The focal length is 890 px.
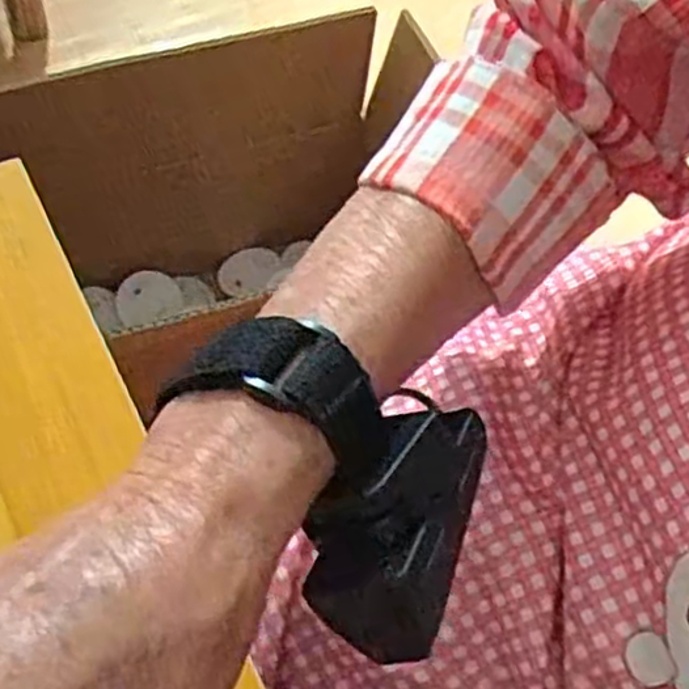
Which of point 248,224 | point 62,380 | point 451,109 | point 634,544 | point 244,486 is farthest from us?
point 248,224

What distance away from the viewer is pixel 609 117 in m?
0.277

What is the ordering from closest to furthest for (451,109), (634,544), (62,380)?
(451,109) < (634,544) < (62,380)

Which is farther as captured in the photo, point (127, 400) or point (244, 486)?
point (127, 400)

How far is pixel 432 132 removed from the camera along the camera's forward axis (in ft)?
0.887

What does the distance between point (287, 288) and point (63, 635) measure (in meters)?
0.115

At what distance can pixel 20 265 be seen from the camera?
1.159ft

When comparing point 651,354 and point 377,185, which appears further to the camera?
point 651,354

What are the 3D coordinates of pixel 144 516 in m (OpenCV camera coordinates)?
(-0.043, 0.037, 0.192)

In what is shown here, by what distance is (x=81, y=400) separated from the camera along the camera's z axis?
0.328 metres

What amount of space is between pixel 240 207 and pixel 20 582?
742 millimetres

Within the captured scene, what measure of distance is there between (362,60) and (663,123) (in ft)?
1.824

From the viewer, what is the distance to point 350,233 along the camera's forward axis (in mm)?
260

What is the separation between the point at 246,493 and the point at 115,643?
1.71 inches

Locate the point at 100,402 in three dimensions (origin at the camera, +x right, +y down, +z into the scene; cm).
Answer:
(-9.1, 2.1, 32.7)

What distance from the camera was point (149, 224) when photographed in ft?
2.825

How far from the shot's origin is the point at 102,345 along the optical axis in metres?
0.339

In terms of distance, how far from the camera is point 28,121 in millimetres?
702

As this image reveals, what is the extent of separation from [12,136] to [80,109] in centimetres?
6.0

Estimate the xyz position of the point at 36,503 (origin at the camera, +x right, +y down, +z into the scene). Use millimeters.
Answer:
(-109, 56, 311)

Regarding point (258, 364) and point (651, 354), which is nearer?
point (258, 364)

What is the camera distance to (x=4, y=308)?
34.6 centimetres

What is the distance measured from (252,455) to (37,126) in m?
0.594
